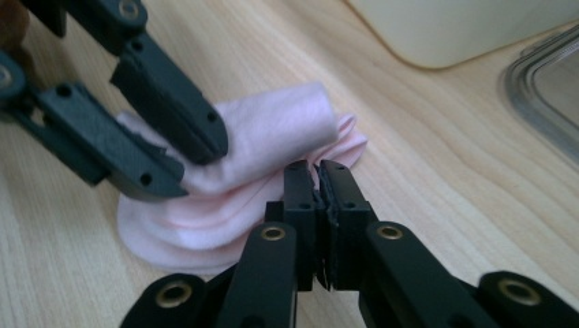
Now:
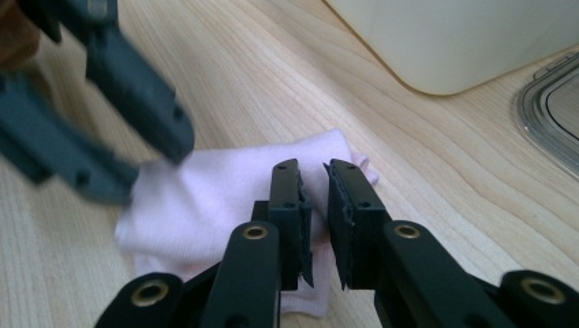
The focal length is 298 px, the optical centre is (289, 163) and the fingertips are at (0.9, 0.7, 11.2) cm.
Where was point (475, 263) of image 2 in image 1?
[460, 228]
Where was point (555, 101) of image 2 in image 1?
[539, 79]
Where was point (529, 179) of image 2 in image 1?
[512, 152]
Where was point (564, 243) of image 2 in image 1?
[542, 211]
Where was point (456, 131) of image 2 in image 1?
[445, 104]
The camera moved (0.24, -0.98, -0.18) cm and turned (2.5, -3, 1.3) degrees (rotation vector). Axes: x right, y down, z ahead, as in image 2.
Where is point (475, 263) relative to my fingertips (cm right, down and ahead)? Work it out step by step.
Same point in image 1: (460, 228)
Lens distortion: small
Without the rotation = (460, 228) rotated by (-2.5, 3, -1.3) degrees = (485, 240)
Parallax in y = 240 − 263 = -23 px
Pixels from centre = 240 − 163 = 77 px
Depth = (focal length × move down − pixels from centre × move ahead) / parallax = (298 × (-0.98) − 77 × (-0.18)) / (-23) = (-292.04 − (-13.86)) / (-23) = -278.18 / (-23) = 12.1 cm
Right of the camera ≈ 7.7 cm
Down from the camera ≈ 4.1 cm
From the fingertips = (right, down, depth) − fingertips = (7.7, 4.1, 12.1) − (0.9, 0.7, 11.2) = (6.8, 3.4, 0.9) cm
Would the fingertips close on that exact spot? no
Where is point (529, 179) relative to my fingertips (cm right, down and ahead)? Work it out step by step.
Same point in image 1: (512, 152)
Lens distortion: small
Without the rotation = (512, 152) rotated by (-2.5, 3, -1.3) degrees = (537, 159)
Parallax in y = 159 − 179 = -20 px
Pixels from centre = 159 − 163 = -4 px
Depth = (focal length × move down − pixels from centre × move ahead) / parallax = (298 × (-0.98) − (-4) × (-0.18)) / (-20) = (-292.04 − 0.72) / (-20) = -292.76 / (-20) = 14.6 cm
Right of the camera ≈ 11.9 cm
Down from the camera ≈ 0.8 cm
From the fingertips = (right, down, depth) − fingertips = (11.9, 0.8, 14.6) − (0.9, 0.7, 11.2) = (11.0, 0.1, 3.4) cm
Would the fingertips close on that exact spot? no
